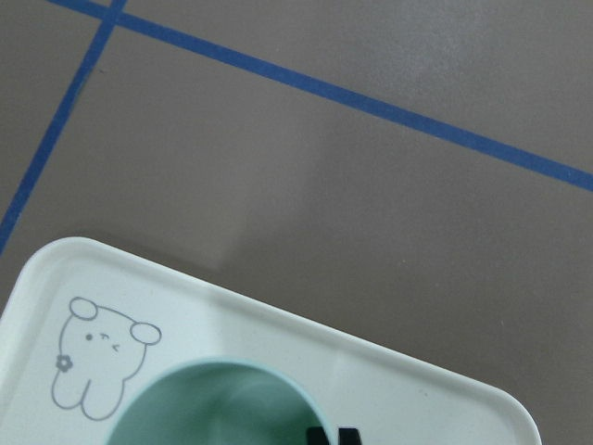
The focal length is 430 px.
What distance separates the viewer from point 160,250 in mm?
262

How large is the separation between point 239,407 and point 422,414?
0.104m

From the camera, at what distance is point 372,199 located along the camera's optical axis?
10.25 inches

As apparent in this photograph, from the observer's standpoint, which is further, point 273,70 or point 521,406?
point 273,70

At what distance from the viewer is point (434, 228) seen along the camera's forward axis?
256mm

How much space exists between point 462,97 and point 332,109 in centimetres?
8.1

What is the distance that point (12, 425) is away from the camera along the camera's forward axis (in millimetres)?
248

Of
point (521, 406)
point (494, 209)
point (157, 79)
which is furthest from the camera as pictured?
point (157, 79)

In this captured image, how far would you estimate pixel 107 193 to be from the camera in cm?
26.8

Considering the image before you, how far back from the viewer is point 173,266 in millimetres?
261

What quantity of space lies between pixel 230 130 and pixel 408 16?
0.136 metres

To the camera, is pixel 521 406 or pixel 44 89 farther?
pixel 44 89

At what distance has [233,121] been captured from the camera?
0.271m

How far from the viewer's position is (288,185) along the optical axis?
26.4cm

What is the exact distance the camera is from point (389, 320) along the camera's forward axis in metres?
0.251

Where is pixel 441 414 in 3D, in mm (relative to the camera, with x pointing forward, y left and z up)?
(240, -81, -109)

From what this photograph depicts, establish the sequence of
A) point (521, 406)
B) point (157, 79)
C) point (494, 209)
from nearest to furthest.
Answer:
point (521, 406) → point (494, 209) → point (157, 79)

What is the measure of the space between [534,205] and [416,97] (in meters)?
0.096

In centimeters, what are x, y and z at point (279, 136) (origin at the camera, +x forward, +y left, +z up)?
(26.8, 1.1, 5.3)

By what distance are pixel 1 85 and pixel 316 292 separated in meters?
0.247

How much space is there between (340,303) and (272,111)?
126 millimetres

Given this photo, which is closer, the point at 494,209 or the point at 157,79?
the point at 494,209

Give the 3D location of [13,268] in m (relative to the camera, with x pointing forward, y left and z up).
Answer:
(0.265, 0.176, -0.029)
